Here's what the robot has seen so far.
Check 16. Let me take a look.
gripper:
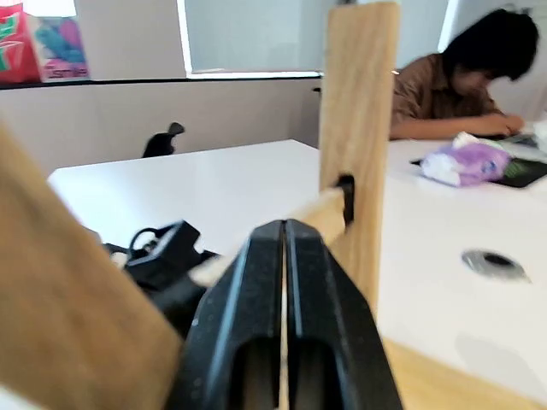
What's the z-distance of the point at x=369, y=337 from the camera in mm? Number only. 57
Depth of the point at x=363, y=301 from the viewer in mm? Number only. 63
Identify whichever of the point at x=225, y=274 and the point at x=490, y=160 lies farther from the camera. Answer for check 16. point at x=490, y=160
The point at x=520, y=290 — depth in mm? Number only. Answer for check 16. 246
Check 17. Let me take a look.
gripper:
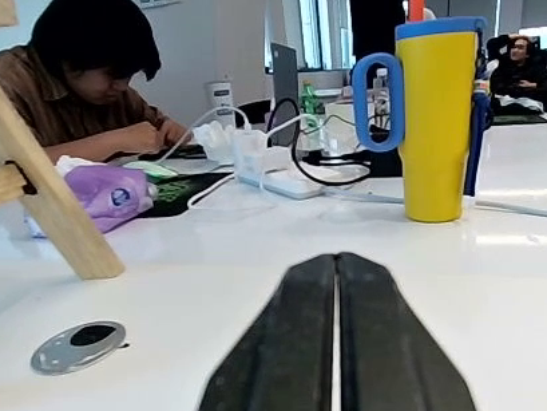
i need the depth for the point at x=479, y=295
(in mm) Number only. 290
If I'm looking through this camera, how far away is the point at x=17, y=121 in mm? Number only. 348
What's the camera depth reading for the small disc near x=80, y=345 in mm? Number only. 294
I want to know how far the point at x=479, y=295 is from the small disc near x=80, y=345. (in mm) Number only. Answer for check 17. 293
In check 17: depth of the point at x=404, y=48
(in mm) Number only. 420
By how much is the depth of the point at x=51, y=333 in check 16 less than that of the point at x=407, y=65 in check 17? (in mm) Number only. 367
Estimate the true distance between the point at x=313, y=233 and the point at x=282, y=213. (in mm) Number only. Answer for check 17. 98
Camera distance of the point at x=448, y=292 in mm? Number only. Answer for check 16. 249
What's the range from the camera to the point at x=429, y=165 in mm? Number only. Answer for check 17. 431
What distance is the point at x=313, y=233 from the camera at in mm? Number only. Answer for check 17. 463
